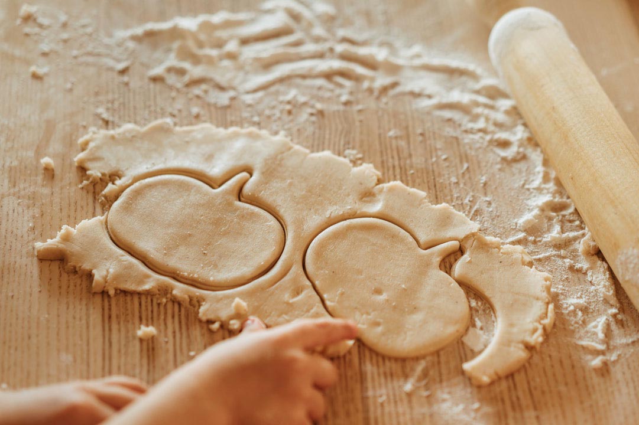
How far away from the viewer does the raw pastry dough at (308, 243) sit?
[A] 30.2 centimeters
[B] 46.8 centimeters
-> [B]
So how far away from us is the pumpkin-shaped dough cutout at (195, 231) in this picture?
[A] 47.0 centimeters
[B] 4.9 centimeters
[C] 10.4 centimeters
[D] 22.1 centimeters
-> [A]
Can you measure the pumpkin-shaped dough cutout at (195, 231) to the raw pastry dough at (308, 243)?
[A] 14.1 centimeters
[B] 9.3 centimeters
[C] 21.5 centimeters
[D] 6.1 centimeters
-> [D]
What's the distance from my viewpoint to the spot at pixel (276, 18)?
[A] 89.5 centimeters
[B] 60.2 centimeters
-> [B]
I want to know how far the spot at pixel (539, 240) is from the camera.
[A] 48.7 centimeters
[B] 29.9 centimeters
-> [A]
I need the actual distance from the spot at pixel (276, 18) to the spot at pixel (425, 179), not the on-screen one.
[A] 17.0 centimeters
[B] 37.2 centimeters
-> [A]
